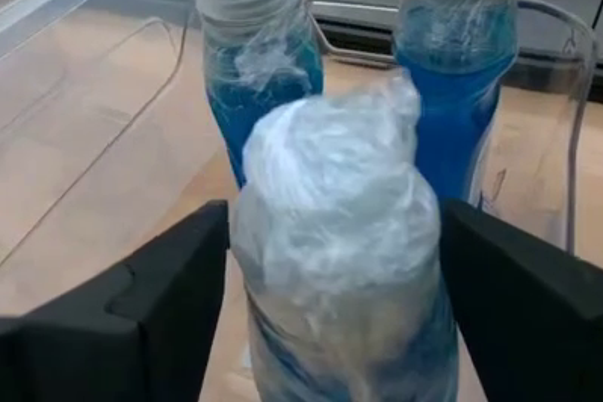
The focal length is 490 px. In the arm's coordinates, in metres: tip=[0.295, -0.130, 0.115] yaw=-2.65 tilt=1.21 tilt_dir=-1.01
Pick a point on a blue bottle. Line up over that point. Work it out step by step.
Blue bottle: pixel (346, 239)
Going straight down, the gripper lands at: (327, 216)
Gap right in the image ≈ 0.004 m
Gap up in the image ≈ -0.017 m
Image right, in the arm's axes = (cos(yaw), sin(yaw)) = (cos(-2.65), sin(-2.65)) = (-0.882, -0.472)
Image up, in the arm's axes = (-sin(yaw), cos(yaw)) = (0.472, -0.882)
Move = gap right · image right + gap up · image up = 0.004 · (-0.882, -0.472) + (-0.017) · (0.472, -0.882) = (-0.012, 0.013) m
Goal = tip + move = (0.295, -0.130) + (-0.012, 0.013) = (0.283, -0.117) m
Distance to move = √((-0.012)² + 0.013²) = 0.018 m
Already lined up (within 0.02 m)? 0.018 < 0.02, so yes
